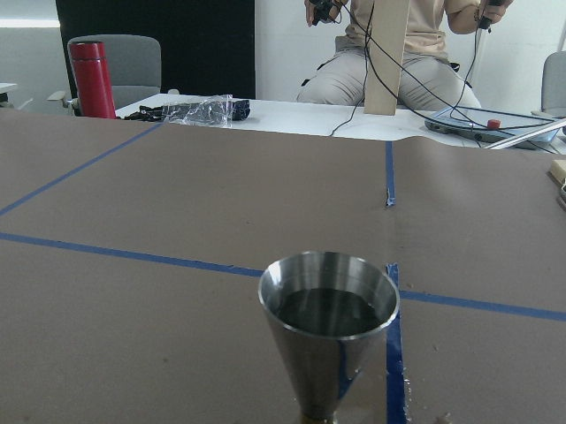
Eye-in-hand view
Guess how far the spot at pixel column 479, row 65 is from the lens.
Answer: About 229.2 centimeters
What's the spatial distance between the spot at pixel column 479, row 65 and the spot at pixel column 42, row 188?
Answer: About 240.9 centimeters
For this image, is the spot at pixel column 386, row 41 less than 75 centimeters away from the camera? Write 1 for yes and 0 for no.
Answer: 0
